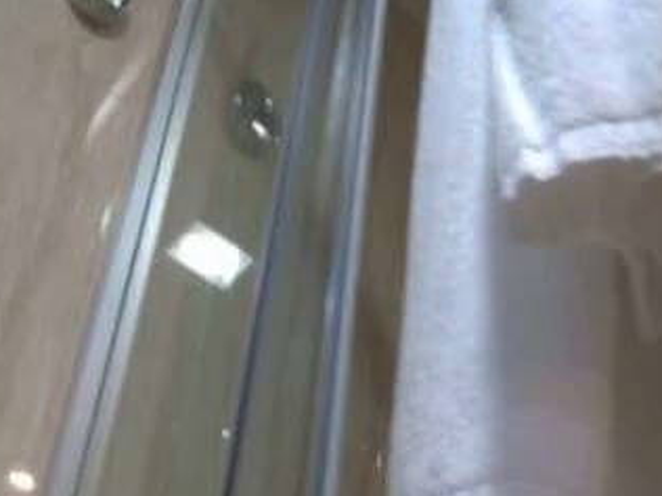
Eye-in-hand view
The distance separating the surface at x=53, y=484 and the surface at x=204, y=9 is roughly 59 cm.
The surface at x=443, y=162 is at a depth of 45 cm.
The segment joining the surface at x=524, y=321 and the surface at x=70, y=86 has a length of 78 cm.
